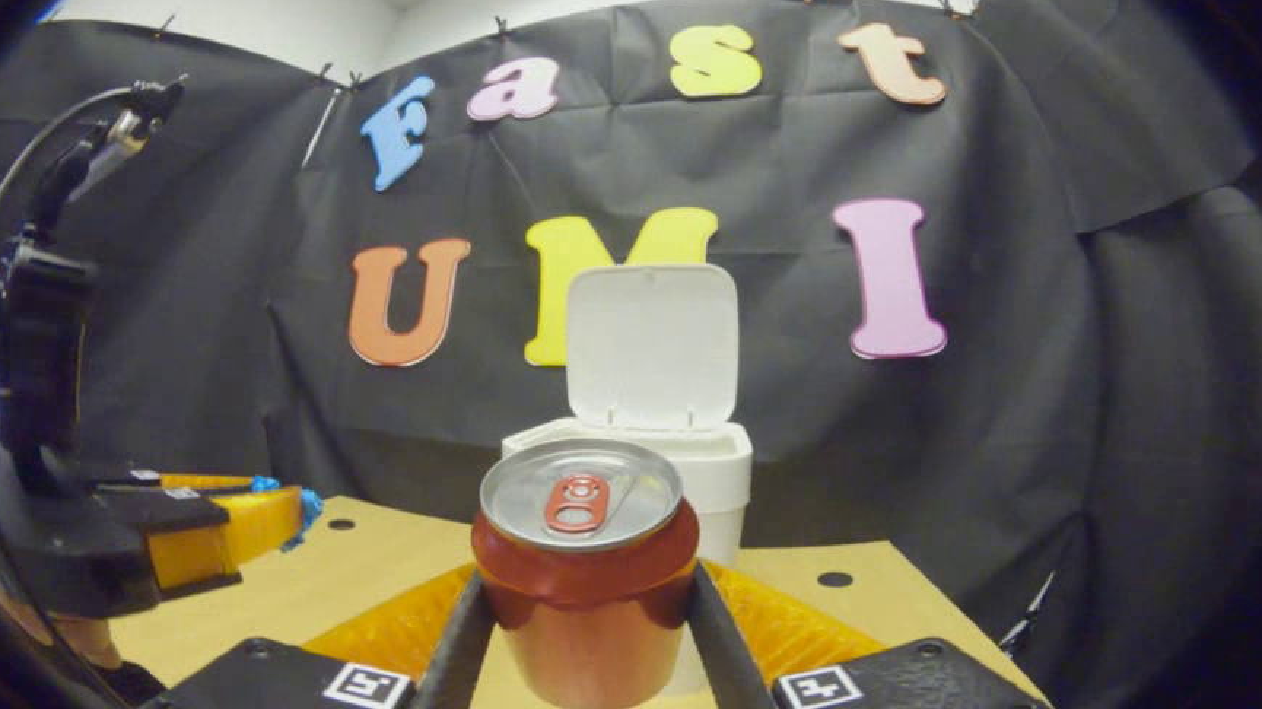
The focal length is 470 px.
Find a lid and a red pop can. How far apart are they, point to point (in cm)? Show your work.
Lid: pixel (648, 308), depth ~ 50.7 cm
Red pop can: pixel (584, 534), depth ~ 10.2 cm
Difference in the image plane ~ 12.9 cm
Depth difference = 50.7 - 10.2 = 40.5 cm
Total distance = sqrt(difference in the image plane**2 + depth difference**2) = sqrt(12.9**2 + 40.5**2) = 42.5 cm
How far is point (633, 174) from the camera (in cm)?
81.4
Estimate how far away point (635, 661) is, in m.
0.110
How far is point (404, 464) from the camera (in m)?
0.891
